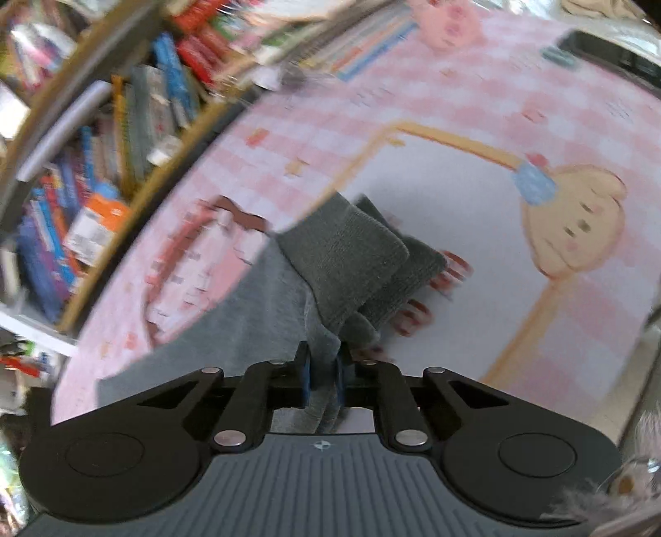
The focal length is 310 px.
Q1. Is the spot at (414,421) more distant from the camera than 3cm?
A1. Yes

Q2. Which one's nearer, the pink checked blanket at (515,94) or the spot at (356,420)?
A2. The spot at (356,420)

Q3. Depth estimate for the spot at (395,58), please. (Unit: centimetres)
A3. Roughly 32.4cm

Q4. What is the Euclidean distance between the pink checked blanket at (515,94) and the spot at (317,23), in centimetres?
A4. Roughly 27.0cm

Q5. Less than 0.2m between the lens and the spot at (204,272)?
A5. No

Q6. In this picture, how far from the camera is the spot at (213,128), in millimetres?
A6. Roughly 498mm

